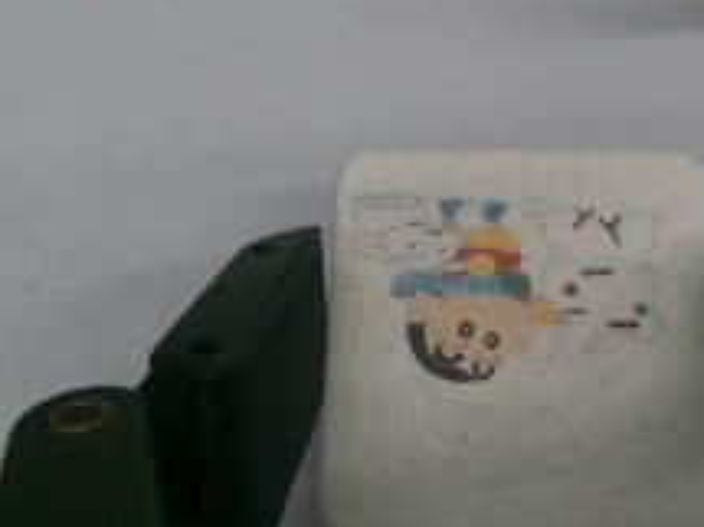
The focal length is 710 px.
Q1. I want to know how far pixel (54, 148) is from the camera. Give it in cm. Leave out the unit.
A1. 15.0

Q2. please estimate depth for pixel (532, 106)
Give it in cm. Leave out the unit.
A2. 15.1

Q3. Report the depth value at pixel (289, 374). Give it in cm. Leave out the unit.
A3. 8.5

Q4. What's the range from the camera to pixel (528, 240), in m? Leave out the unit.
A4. 0.097

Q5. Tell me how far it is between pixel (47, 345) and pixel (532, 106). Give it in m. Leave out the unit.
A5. 0.105

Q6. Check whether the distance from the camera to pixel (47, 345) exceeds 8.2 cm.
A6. yes

